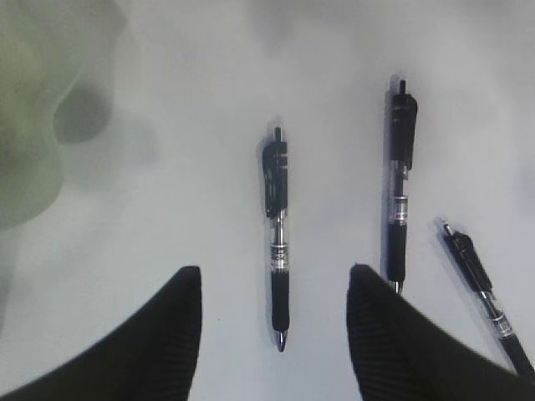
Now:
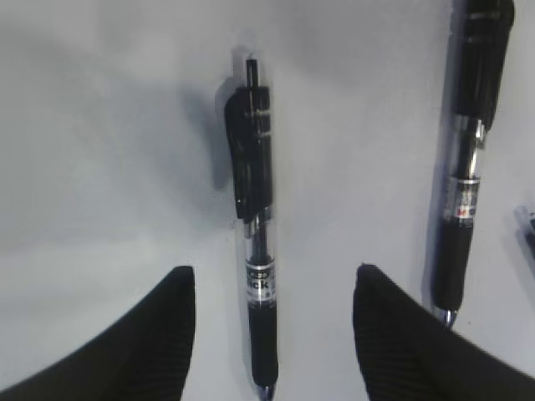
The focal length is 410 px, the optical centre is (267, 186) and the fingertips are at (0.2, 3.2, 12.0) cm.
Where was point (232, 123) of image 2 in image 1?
[266, 161]
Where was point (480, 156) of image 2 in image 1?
[406, 184]
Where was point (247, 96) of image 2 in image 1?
[274, 146]
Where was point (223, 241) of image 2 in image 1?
[256, 232]
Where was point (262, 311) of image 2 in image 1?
[280, 276]
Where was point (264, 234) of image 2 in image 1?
[282, 225]
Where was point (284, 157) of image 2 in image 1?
[294, 182]
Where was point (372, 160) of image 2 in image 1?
[346, 186]
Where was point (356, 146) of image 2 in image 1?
[336, 177]
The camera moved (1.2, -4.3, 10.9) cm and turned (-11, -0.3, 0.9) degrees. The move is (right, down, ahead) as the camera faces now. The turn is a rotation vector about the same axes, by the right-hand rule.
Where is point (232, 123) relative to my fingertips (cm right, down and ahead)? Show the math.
Match in image 1: (266, 161)
Lens distortion: small
With the camera's turn undone = (266, 161) rotated by (11, 0.3, -0.9) degrees = (267, 80)
Disparity in y = 80 - 123 = -43 px
Pixels from centre = 80 - 186 = -106 px
Depth = (focal length * move down - pixels from centre * move ahead) / disparity = (410 * (-4.3) - (-106) * 10.9) / (-43) = (-1763 - (-1155.4)) / (-43) = -607.6 / (-43) = 14.1 cm
Right of the camera = (x - centre x) * depth / focal length = (232 - 267) * 14.1 / 410 = -1.2 cm
Down from the camera = (y - centre y) * depth / focal length = (123 - 186) * 14.1 / 410 = -2.2 cm
From the fingertips = (right, down, depth) - fingertips = (-1.2, -2.2, 14.1) - (0.2, 3.2, 12.0) = (-1.4, -5.4, 2.1) cm
Between the fingers? no
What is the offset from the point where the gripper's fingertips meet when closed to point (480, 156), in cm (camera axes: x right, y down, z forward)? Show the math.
Match in image 1: (406, 184)
Lens distortion: small
With the camera's turn undone = (406, 184) rotated by (11, 0.3, -0.9) degrees = (411, 102)
Disparity in x = 411 - 480 = -69 px
Pixels from centre = 411 - 267 = 144 px
Depth = (focal length * move right - pixels from centre * move ahead) / disparity = (410 * 1.2 - 144 * 10.9) / (-69) = (492 - 1569.6) / (-69) = -1077.6 / (-69) = 15.6 cm
Right of the camera: about 7.9 cm
Down from the camera: about -1.1 cm
From the fingertips = (right, down, depth) - fingertips = (7.9, -1.1, 15.6) - (0.2, 3.2, 12.0) = (7.7, -4.3, 3.6) cm
Between the fingers? no
